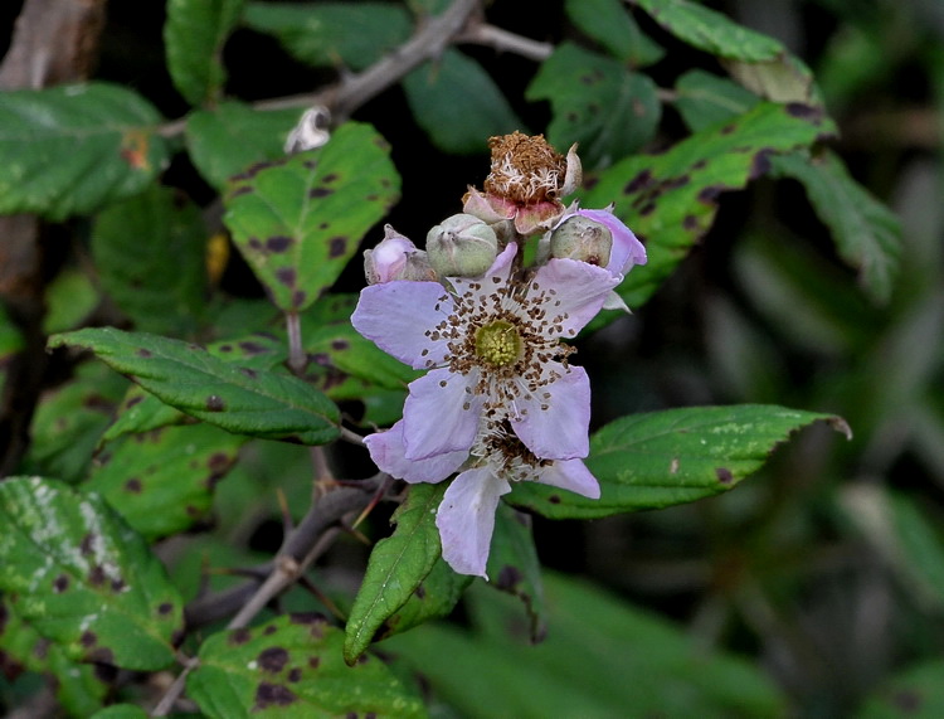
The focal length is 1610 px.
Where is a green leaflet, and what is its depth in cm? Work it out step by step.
Location: (671, 457)
Edges: (512, 503), (837, 417)
Span in the image = √((837 − 512)² + (503 − 417)²) = 336 px
Actual span ≈ 3.9 cm
Depth = focal length × actual span ÷ span in the image = 1610 × 3.9 ÷ 336 = 18.7 cm
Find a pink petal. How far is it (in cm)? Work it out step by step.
Location: (470, 519)
Edges: (460, 573), (480, 467)
Span in the image = √((480 − 460)² + (573 − 467)²) = 108 px
Actual span ≈ 1.2 cm
Depth = focal length × actual span ÷ span in the image = 1610 × 1.2 ÷ 108 = 17.9 cm
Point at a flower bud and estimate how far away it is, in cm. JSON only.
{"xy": [395, 260], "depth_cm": 18.1}
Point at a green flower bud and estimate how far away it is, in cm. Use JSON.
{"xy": [462, 247], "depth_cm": 17.4}
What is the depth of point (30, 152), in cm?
23.3
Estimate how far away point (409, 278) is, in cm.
18.2
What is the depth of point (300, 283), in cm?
21.5
